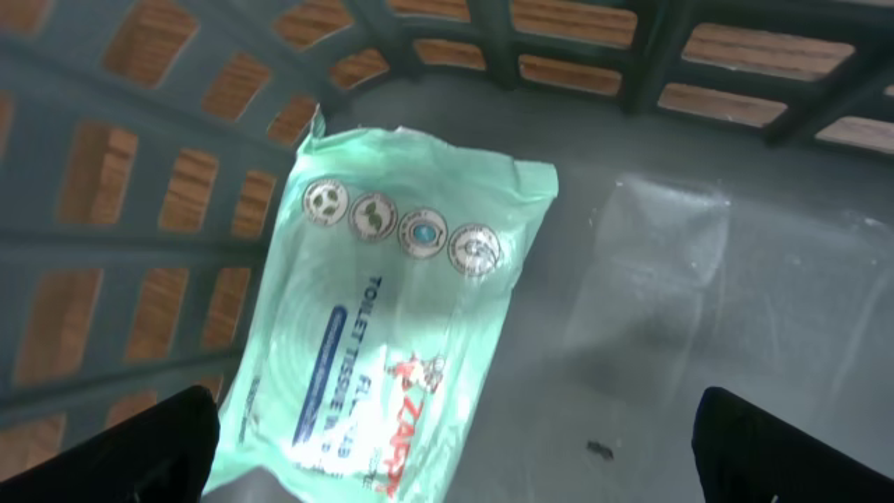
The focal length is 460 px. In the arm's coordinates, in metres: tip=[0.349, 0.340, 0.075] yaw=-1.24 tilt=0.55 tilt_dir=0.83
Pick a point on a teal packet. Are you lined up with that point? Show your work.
Teal packet: at (411, 215)
Where the gripper would land: (486, 367)
Gap right in the image ≈ -0.021 m
Gap up in the image ≈ 0.045 m
Image right, in the arm's axes = (cos(yaw), sin(yaw)) = (cos(-1.24), sin(-1.24)) = (0.325, -0.946)
Image up, in the arm's axes = (-sin(yaw), cos(yaw)) = (0.946, 0.325)
Move = gap right × image right + gap up × image up = -0.021 × (0.325, -0.946) + 0.045 × (0.946, 0.325) = (0.036, 0.034) m
New position = tip + move = (0.349, 0.340) + (0.036, 0.034) = (0.385, 0.374) m
Distance to move = √(0.036² + 0.034²) = 0.050 m
Lined up (within 0.02 m)? 0.050 ≥ 0.02, so no
